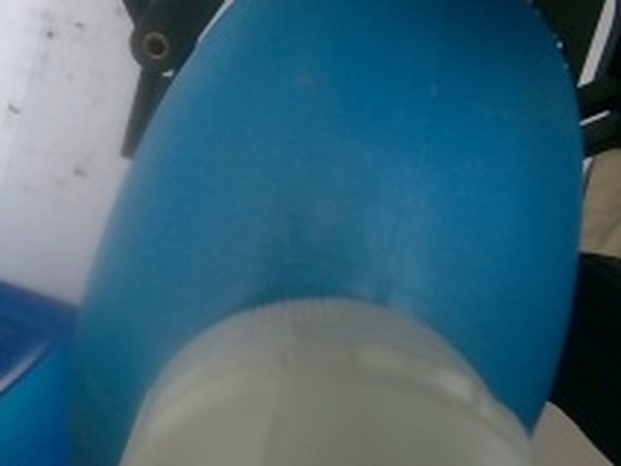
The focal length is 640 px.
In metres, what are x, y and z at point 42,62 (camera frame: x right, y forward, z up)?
(-0.146, 0.327, 0.094)

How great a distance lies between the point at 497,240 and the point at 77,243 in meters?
0.313

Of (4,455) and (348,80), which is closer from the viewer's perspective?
(348,80)

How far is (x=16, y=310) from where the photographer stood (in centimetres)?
33.6

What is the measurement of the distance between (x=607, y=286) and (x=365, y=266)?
0.124 ft

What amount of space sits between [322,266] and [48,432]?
0.736 feet

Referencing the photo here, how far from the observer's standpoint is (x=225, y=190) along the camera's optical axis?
0.075 meters

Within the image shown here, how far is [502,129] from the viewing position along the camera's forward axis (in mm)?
81

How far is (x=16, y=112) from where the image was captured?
0.331 meters

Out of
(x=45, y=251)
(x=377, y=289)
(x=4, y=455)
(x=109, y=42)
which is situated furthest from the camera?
(x=45, y=251)

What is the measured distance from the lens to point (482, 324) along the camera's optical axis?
3.07 inches

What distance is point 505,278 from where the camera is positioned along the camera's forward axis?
0.079 meters

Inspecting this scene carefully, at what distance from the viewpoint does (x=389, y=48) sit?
0.078m

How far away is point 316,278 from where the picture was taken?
0.239 ft

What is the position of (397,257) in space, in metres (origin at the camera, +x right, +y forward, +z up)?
(0.009, 0.074, -0.003)

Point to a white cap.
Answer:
(310, 464)

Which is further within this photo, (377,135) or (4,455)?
(4,455)
